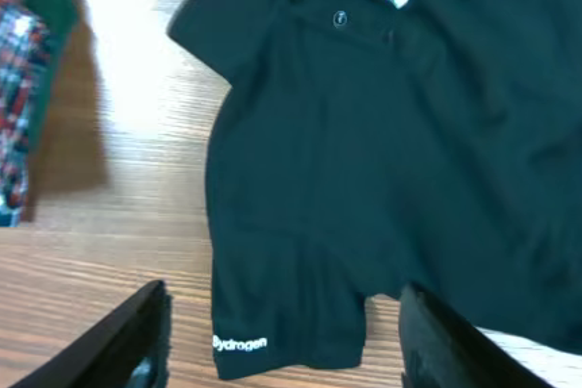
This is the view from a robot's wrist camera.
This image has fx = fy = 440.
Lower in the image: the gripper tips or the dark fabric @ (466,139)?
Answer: The gripper tips.
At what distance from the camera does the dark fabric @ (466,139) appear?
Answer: ~37.9 cm.
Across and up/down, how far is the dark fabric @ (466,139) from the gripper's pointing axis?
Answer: 15.4 cm to the right; 9.0 cm down.
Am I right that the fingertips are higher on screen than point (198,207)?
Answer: No.
